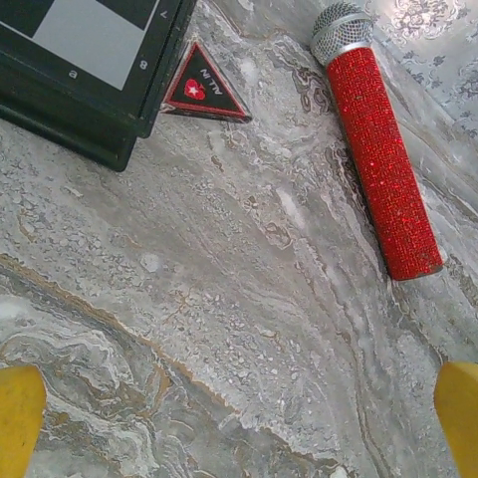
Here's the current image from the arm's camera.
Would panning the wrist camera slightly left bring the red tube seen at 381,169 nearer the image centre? no
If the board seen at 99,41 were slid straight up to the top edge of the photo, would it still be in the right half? no
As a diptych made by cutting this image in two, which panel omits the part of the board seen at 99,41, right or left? right
